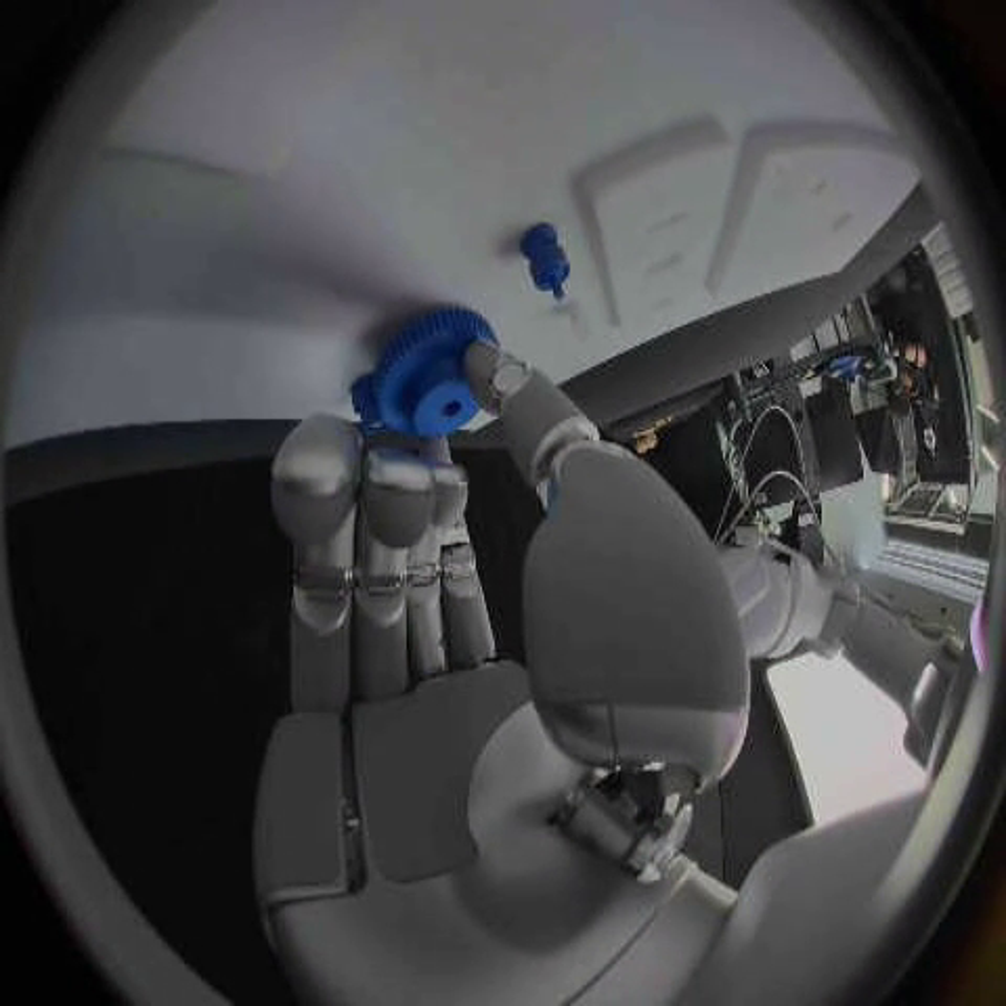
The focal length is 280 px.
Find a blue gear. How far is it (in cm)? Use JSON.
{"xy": [418, 386], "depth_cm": 11.6}
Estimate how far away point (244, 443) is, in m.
0.136
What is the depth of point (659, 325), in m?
0.172
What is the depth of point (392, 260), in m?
0.074
